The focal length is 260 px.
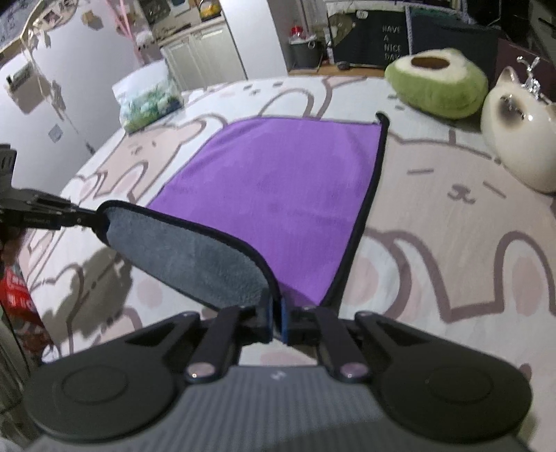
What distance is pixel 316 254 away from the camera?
23.6 cm

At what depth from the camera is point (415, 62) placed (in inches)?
11.58

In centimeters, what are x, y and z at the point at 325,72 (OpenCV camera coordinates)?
(37.8, -130.9, 174.0)

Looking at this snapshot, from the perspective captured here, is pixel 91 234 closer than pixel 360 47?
Yes

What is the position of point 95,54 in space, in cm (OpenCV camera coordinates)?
(-76.6, -76.3, 66.6)

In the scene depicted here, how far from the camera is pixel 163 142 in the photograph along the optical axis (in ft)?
1.581

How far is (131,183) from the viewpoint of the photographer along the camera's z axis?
1.372 feet

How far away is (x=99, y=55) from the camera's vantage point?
68.6cm

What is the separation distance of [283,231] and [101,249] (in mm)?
289

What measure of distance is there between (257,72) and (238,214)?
2.240 meters

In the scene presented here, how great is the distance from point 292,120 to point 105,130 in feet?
3.081

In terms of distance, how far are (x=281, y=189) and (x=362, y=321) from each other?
0.232m

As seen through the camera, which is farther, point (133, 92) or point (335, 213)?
point (133, 92)

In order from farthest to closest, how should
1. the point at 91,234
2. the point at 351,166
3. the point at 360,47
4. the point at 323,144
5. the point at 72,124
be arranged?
the point at 360,47
the point at 72,124
the point at 91,234
the point at 323,144
the point at 351,166

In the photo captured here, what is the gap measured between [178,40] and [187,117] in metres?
2.336

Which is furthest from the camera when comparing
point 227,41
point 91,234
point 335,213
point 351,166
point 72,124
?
point 227,41

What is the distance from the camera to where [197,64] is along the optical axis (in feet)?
6.968

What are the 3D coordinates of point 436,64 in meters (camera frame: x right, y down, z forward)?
(0.242, -0.264, 0.273)

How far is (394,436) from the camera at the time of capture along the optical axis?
0.034 meters

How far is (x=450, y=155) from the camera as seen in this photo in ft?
0.884

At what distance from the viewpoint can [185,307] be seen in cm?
23.8

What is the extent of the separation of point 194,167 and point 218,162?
0.134 feet

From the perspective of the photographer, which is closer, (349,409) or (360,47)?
(349,409)
